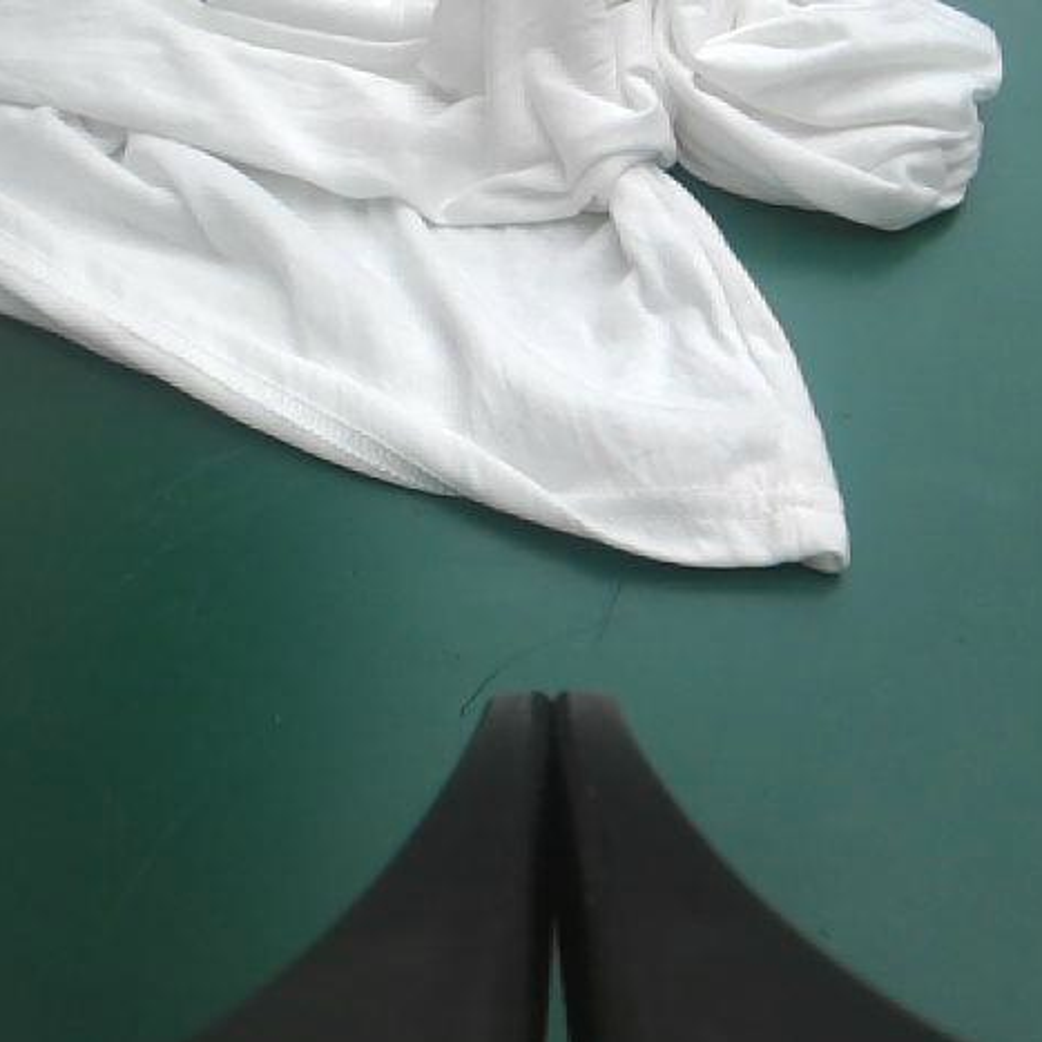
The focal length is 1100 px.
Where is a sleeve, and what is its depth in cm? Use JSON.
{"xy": [835, 105], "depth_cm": 31.2}
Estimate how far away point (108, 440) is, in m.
0.290
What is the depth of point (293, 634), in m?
0.261
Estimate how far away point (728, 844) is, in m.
0.233
